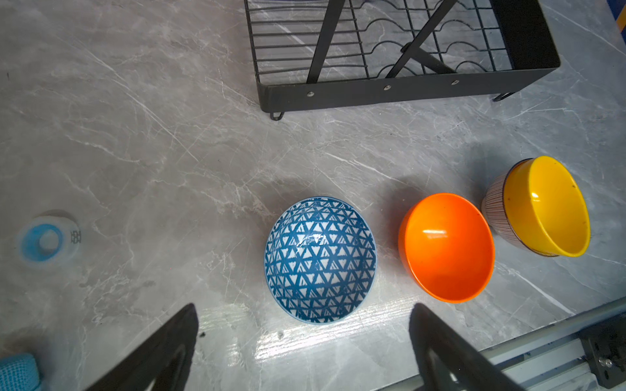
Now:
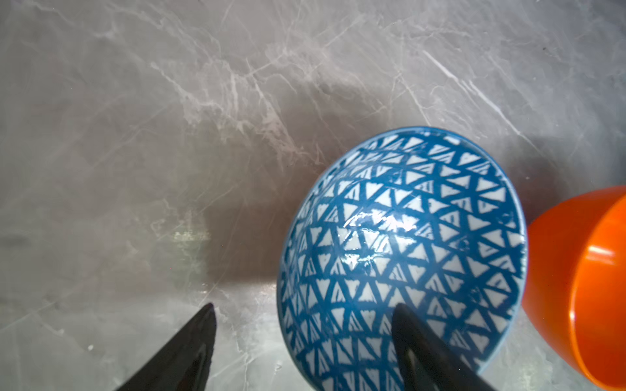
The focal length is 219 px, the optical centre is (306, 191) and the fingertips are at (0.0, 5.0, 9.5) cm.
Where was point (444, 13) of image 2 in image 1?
[332, 133]
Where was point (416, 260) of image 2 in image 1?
[341, 256]
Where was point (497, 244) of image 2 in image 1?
[364, 237]
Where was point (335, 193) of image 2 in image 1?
[290, 230]
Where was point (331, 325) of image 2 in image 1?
[297, 294]
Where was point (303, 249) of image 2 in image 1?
[279, 260]
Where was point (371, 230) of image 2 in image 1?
[315, 246]
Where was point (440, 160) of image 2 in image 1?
[328, 206]
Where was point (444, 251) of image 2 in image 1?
[351, 247]
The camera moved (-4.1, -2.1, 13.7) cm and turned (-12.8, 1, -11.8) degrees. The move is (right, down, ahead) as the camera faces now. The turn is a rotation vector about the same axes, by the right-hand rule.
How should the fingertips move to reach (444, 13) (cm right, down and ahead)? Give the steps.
Same point in image 1: (332, 133)
Lens distortion: small
With the camera's turn undone = (332, 133) rotated by (12.8, -1, 11.8) degrees = (348, 84)
Shift in x = 348 − 444 = -96 px
Pixels from centre = 348 − 306 = 42 px
Depth = (focal length × move right − pixels from centre × move ahead) ÷ shift = (219 × (-4.1) − 42 × 13.7) ÷ (-96) = (-897.9 − 575.4) ÷ (-96) = -1473.3 ÷ (-96) = 15.3 cm
Right of the camera ≈ 9.7 cm
Down from the camera ≈ -11.7 cm
Offset = (right, down, depth) − fingertips = (9.7, -11.7, 15.3) − (0.0, 5.0, 9.5) = (9.7, -16.7, 5.8) cm
Between the fingers? no
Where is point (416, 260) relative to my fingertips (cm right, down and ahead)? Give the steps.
Same point in image 1: (341, 256)
Lens distortion: small
With the camera's turn undone = (341, 256) rotated by (12.8, -1, 11.8) degrees = (327, 211)
Shift in x = 327 − 416 = -89 px
Pixels from centre = 327 − 306 = 21 px
Depth = (focal length × move right − pixels from centre × move ahead) ÷ shift = (219 × (-4.1) − 21 × 13.7) ÷ (-89) = (-897.9 − 287.7) ÷ (-89) = -1185.6 ÷ (-89) = 13.3 cm
Right of the camera ≈ 6.7 cm
Down from the camera ≈ 3.9 cm
Offset = (right, down, depth) − fingertips = (6.7, 3.9, 13.3) − (0.0, 5.0, 9.5) = (6.7, -1.1, 3.8) cm
Between the fingers? no
